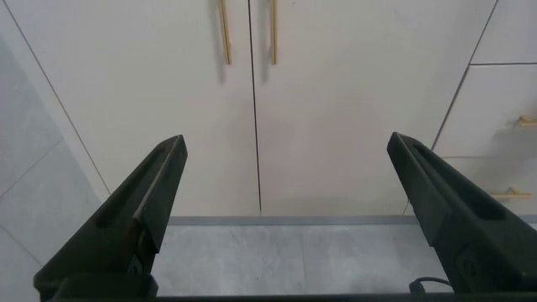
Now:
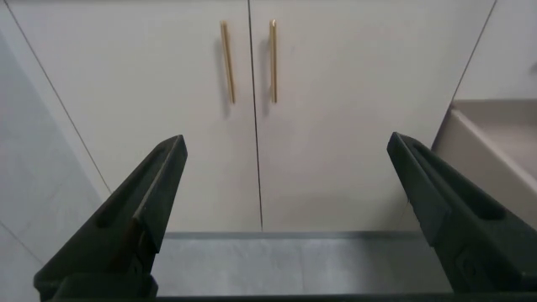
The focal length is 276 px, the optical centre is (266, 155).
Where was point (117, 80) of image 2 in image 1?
[102, 40]
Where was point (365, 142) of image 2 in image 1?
[372, 113]
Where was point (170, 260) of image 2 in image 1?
[163, 247]
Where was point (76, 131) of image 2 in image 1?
[59, 101]
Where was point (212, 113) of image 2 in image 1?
[206, 79]
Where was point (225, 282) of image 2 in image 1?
[221, 269]
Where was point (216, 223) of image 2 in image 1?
[212, 206]
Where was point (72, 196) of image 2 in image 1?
[56, 173]
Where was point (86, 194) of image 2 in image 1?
[71, 173]
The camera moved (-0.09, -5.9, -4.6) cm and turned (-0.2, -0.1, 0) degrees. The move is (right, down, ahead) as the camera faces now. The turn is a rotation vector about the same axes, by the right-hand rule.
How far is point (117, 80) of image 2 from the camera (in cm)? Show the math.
Match in image 1: (102, 40)
Lens distortion: small
Without the rotation = (102, 40) rotated by (0.2, 0.1, 0) degrees = (102, 39)
Disparity in y = 39 - 80 = -41 px
Pixels from centre = 39 - 155 = -116 px
Depth = (focal length · move down - pixels from centre · move ahead) / disparity = (276 · (-5.9) - (-116) · (-4.6)) / (-41) = (-1628.4 - 533.6) / (-41) = -2162 / (-41) = 52.7 cm
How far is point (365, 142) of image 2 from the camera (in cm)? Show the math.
Match in image 1: (372, 113)
Lens distortion: small
Without the rotation = (372, 113) rotated by (0.2, 0.1, 0) degrees = (373, 112)
Disparity in y = 112 - 142 = -30 px
Pixels from centre = 112 - 155 = -43 px
Depth = (focal length · move down - pixels from centre · move ahead) / disparity = (276 · (-5.9) - (-43) · (-4.6)) / (-30) = (-1628.4 - 197.8) / (-30) = -1826.2 / (-30) = 60.9 cm
